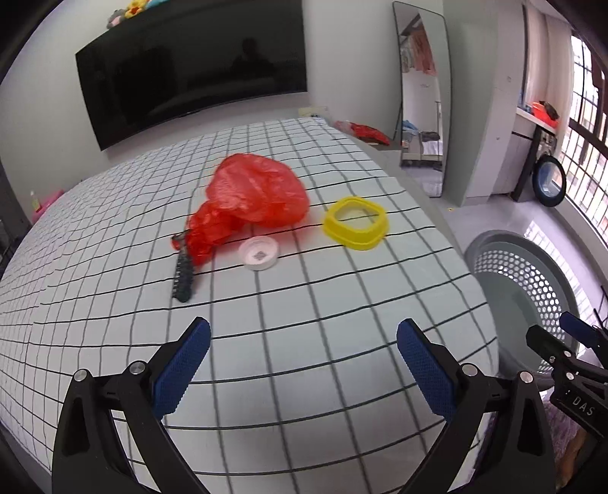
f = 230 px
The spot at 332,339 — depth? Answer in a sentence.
The distance between the lens and the spot at 332,339 is 17.6 centimeters.
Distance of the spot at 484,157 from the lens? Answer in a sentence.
The spot at 484,157 lies at roughly 117.3 centimeters from the camera.
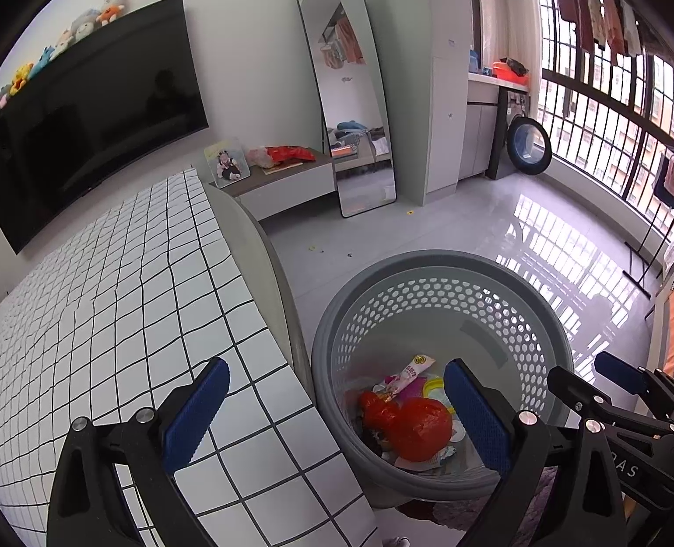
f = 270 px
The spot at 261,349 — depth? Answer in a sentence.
The distance between the lens and the spot at 261,349 is 20.2 centimeters.
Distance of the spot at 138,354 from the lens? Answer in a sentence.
The spot at 138,354 lies at roughly 20.3 centimeters from the camera.
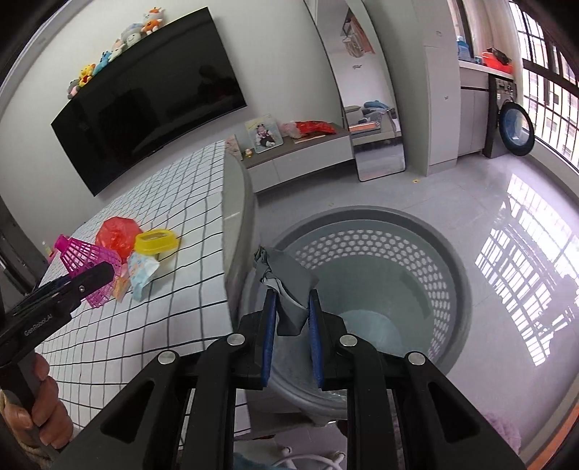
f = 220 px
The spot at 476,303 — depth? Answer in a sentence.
The distance between the lens and the spot at 476,303 is 72.9 centimeters.
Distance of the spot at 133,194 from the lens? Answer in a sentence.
The spot at 133,194 lies at roughly 63.1 centimeters from the camera.
